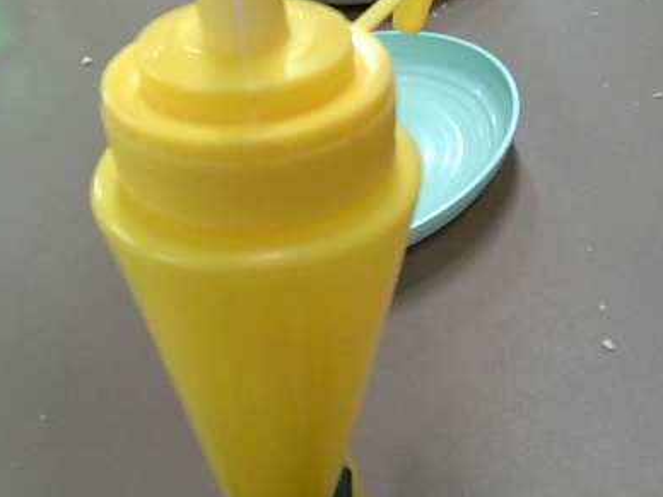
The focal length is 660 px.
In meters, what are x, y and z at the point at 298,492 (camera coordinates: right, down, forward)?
(-0.005, 0.040, 0.106)

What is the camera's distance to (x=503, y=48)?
0.413 meters

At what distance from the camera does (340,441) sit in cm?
10.2

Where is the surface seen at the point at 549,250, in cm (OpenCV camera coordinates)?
(9.5, 0.1, 28.6)

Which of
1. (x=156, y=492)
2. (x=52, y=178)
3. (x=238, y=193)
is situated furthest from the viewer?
(x=52, y=178)

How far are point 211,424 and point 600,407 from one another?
180 millimetres

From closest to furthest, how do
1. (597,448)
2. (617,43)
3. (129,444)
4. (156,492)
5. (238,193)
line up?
(238,193) < (597,448) < (156,492) < (129,444) < (617,43)

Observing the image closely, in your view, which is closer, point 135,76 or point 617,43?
point 135,76

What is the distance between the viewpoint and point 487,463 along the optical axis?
0.224 metres

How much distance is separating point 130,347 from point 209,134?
0.865 ft

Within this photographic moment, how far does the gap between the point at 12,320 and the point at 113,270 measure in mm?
58

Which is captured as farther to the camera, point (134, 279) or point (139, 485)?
point (139, 485)

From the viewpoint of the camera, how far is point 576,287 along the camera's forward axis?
0.268 meters

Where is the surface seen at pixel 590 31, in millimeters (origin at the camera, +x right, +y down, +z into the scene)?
(157, -132, 401)

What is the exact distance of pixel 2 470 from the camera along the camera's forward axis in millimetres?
278

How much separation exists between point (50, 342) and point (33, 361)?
0.039ft

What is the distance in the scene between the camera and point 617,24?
400 millimetres

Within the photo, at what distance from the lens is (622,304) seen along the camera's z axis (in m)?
0.256

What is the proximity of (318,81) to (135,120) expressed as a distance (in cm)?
2.0

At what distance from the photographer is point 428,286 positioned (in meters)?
0.290

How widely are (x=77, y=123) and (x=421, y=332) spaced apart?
0.337 m

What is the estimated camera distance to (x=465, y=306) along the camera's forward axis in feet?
0.907
